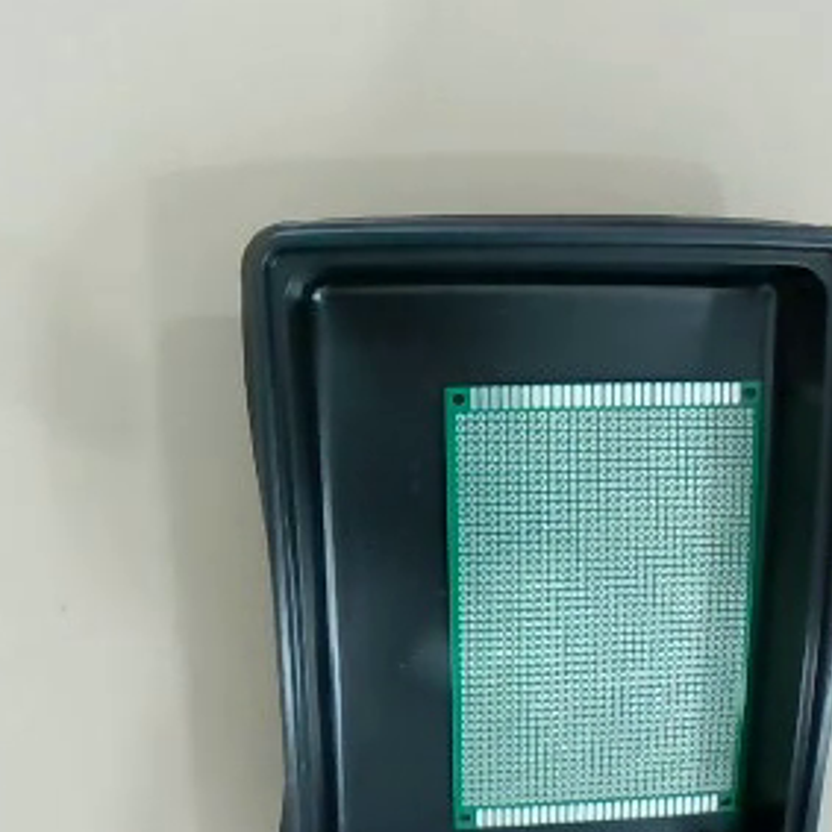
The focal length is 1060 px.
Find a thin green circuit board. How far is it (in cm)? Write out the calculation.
Pixel: (607, 495)
Edges: (452, 607), (752, 600)
Size in pixels = √((752 − 452)² + (607 − 600)²) = 300 px
Actual size ≈ 7.9 cm
Depth = focal length × actual size / size in pixels = 1060 × 7.9 / 300 = 27.9 cm
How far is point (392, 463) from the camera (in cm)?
25.3
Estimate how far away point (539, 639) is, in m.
0.267
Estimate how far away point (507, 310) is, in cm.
24.2
